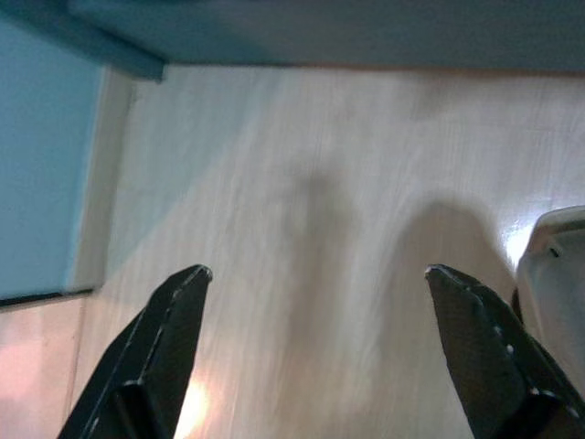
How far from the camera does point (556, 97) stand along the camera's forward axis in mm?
463

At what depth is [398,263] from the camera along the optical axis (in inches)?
20.48

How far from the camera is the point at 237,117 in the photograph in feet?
2.065

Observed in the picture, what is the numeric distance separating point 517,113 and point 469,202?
0.127 meters

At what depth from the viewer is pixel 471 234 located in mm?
488

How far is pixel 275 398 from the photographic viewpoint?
22.72 inches

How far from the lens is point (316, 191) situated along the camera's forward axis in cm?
56.8

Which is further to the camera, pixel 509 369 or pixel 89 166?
pixel 89 166

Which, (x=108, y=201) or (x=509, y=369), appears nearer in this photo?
(x=509, y=369)

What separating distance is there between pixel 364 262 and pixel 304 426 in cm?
26.1

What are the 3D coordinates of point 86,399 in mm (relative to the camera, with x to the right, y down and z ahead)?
(-37, 32, 65)

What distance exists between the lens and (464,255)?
49.2 centimetres

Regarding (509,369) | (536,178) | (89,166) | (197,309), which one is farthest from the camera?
(89,166)

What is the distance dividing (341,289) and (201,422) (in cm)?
33.7

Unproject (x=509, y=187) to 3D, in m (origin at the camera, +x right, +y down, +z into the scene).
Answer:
(0.269, -0.038, 0.470)

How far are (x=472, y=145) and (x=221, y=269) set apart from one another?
0.422 meters

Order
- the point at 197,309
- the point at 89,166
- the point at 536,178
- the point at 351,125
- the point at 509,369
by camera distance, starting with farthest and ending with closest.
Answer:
the point at 89,166
the point at 351,125
the point at 536,178
the point at 197,309
the point at 509,369

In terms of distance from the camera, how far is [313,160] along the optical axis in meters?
0.573

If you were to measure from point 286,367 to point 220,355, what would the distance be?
0.119 meters

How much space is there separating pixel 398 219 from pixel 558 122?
22.5cm

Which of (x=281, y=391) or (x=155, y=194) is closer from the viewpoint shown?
(x=281, y=391)

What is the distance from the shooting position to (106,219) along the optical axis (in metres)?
0.702

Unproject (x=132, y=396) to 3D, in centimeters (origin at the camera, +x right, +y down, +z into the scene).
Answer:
(-2.9, 3.2, 6.7)
